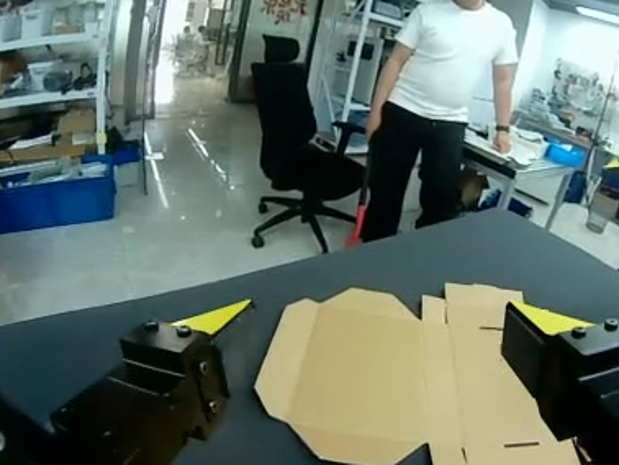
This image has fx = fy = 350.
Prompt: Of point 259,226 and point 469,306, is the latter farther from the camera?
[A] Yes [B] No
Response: [B]

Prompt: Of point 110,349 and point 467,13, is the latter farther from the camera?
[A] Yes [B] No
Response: [A]

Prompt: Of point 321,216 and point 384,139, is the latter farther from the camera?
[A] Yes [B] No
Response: [B]

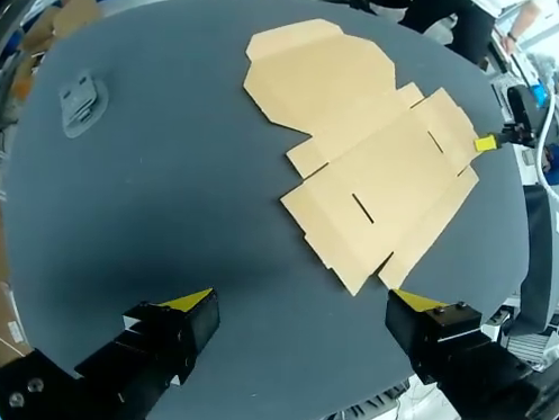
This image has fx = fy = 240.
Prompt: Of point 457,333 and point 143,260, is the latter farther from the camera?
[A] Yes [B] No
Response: [A]

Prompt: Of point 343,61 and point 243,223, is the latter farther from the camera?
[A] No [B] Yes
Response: [A]

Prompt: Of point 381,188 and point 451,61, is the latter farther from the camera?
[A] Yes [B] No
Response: [A]

